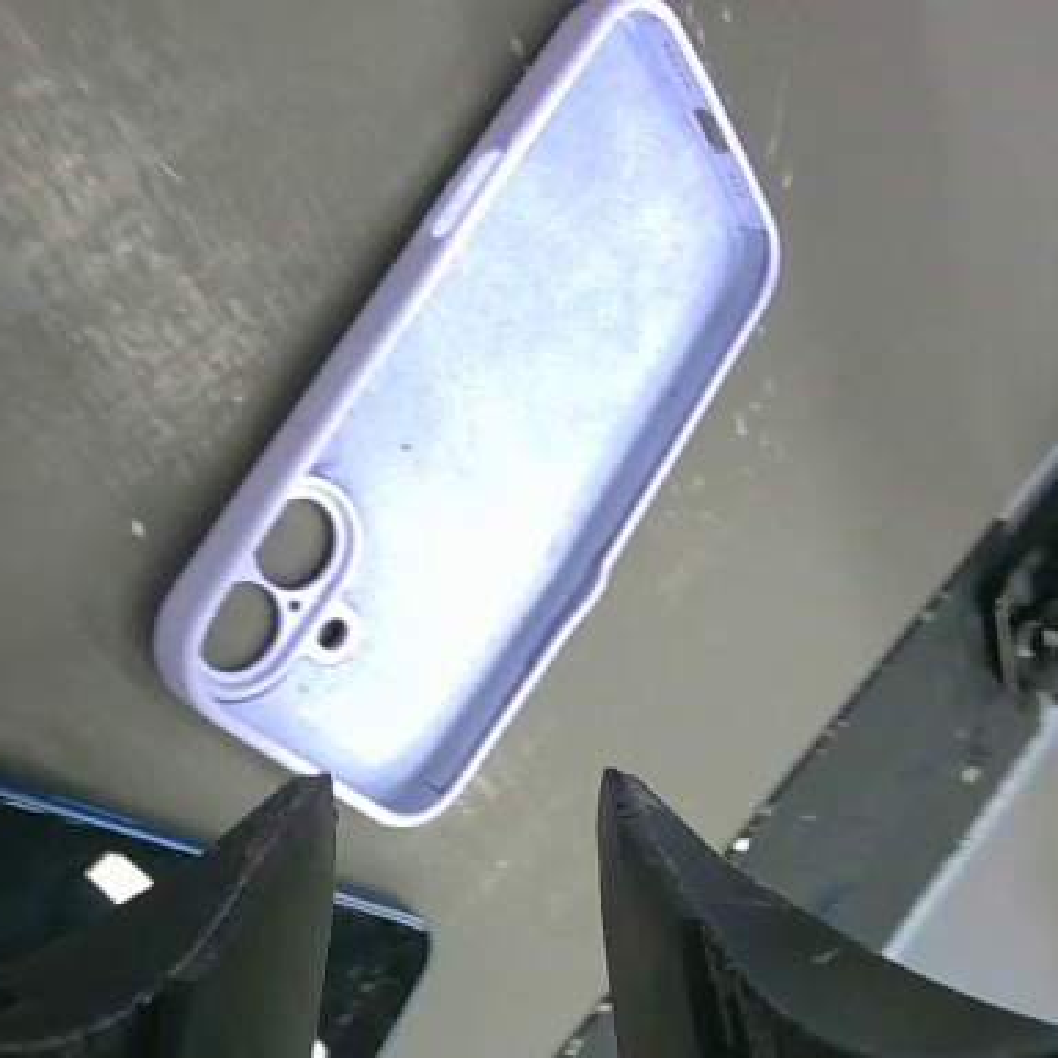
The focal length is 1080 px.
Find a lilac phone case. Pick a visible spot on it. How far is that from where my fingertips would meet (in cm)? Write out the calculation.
Where the fingertips would meet: pixel (461, 801), depth ~ 14.9 cm
Lilac phone case: pixel (486, 439), depth ~ 20.9 cm
Ahead = object depth - fingertip depth = 20.9 - 14.9 = 6.0 cm
Right of the fingertips ~ 0.5 cm
Down from the fingertips ~ -6.3 cm
Total distance = sqrt(ahead**2 + right**2 + down**2) = sqrt(6.0**2 + 0.5**2 + (-6.3)**2) = 8.7 cm
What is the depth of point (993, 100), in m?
0.286
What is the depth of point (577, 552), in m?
0.234
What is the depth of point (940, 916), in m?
0.426
